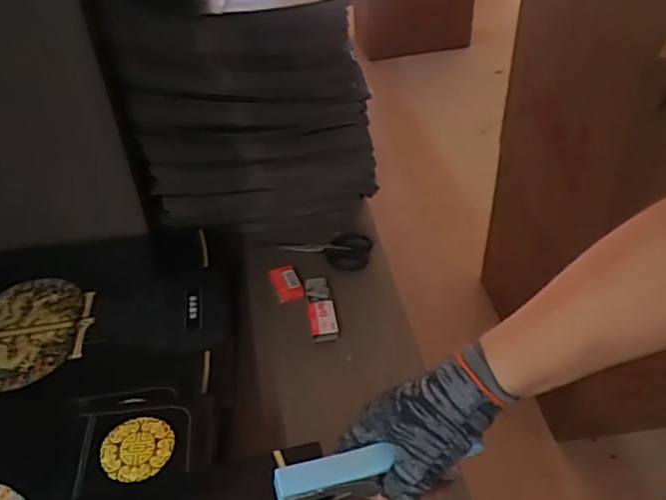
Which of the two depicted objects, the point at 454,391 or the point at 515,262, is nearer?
the point at 454,391

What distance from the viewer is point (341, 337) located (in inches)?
25.21

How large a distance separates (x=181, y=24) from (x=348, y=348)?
1.288 ft

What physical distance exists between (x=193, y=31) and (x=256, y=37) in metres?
0.068

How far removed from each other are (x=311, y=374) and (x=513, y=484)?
3.044ft

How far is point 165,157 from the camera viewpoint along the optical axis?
27.49 inches

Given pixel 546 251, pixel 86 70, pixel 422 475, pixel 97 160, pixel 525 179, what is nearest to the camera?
pixel 422 475

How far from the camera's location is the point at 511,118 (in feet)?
4.384

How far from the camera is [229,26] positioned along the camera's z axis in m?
0.626

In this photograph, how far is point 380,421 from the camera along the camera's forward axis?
0.415m

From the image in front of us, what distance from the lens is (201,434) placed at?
0.452 metres

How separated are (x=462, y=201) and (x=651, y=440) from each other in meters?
0.959

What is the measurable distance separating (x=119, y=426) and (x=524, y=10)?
3.755 ft

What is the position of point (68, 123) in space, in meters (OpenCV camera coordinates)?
(-0.286, -0.137, 0.625)

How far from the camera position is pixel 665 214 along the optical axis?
14.78 inches

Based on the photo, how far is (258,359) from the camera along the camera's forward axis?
23.61 inches

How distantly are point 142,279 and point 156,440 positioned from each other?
26.7 cm

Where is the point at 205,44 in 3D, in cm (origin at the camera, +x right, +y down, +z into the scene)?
(-14.1, -22.6, 63.8)

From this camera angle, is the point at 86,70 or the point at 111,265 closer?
the point at 86,70

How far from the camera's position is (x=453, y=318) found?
61.93 inches

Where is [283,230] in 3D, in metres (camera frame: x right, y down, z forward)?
(-0.069, -0.027, 0.803)

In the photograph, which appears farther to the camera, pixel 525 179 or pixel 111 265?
pixel 525 179

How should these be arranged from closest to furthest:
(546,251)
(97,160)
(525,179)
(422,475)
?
1. (422,475)
2. (97,160)
3. (525,179)
4. (546,251)
